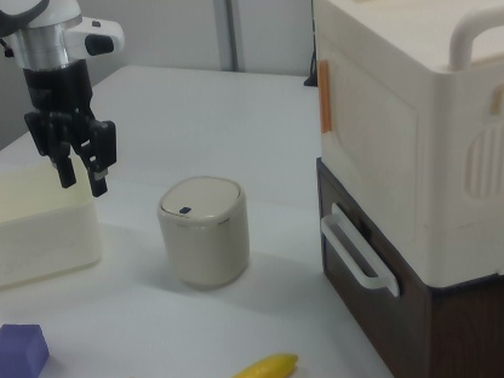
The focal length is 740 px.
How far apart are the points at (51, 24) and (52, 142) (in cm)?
16.4
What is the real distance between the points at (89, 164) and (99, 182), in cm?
2.9
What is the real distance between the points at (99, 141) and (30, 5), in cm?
18.2
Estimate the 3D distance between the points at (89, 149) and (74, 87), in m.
0.08
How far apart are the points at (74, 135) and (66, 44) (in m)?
0.12
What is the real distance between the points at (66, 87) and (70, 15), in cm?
8.3
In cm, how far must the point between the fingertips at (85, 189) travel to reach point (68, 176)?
3.1
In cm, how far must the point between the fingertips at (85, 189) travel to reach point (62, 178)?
3.4
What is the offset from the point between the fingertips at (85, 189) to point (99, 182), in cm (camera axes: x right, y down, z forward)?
2.5, -0.7, -3.7
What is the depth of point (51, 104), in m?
0.87
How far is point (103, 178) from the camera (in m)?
0.94
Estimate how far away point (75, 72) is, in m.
0.87
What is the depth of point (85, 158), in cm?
91.9
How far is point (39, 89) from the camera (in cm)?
86.8
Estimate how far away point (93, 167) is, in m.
0.92
